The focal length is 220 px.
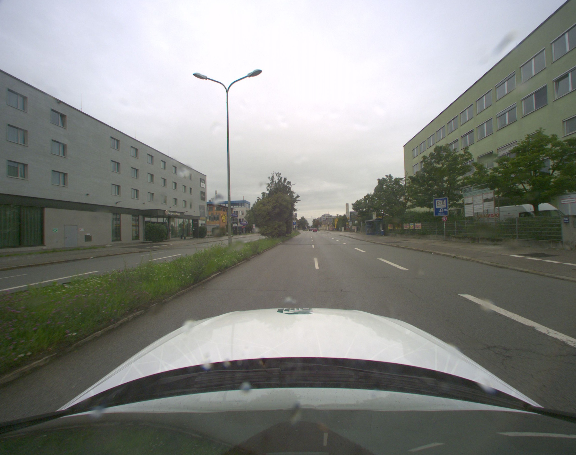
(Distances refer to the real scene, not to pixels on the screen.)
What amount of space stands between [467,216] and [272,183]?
817 inches

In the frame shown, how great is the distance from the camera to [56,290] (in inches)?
164

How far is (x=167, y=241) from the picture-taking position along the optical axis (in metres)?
32.4

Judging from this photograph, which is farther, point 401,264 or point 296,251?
point 296,251

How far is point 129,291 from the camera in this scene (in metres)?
3.80

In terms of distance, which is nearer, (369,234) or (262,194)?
(262,194)

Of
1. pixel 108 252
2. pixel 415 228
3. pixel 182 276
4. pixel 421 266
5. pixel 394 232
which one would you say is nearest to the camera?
pixel 182 276

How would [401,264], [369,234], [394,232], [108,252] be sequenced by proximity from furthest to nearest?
[369,234], [394,232], [108,252], [401,264]

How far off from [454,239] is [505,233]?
13.8 feet

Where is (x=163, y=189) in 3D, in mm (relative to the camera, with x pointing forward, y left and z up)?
(38537, 23052, 6493)

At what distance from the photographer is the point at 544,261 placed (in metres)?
8.63

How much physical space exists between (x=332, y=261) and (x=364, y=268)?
1.82m

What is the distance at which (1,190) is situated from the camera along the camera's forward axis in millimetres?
18214

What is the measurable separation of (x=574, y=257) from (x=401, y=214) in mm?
20734

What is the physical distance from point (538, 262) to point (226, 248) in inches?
511

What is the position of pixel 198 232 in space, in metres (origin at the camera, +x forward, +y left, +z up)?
(42.24, 18.29, -1.16)

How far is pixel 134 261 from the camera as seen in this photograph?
40.5 feet

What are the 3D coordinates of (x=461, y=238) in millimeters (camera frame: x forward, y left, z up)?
(17355, -13617, -942)

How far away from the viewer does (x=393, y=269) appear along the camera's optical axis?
7949mm

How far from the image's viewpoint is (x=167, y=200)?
3951cm

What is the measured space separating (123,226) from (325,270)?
33379mm

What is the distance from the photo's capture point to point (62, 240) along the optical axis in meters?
22.6

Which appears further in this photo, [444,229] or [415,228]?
[415,228]
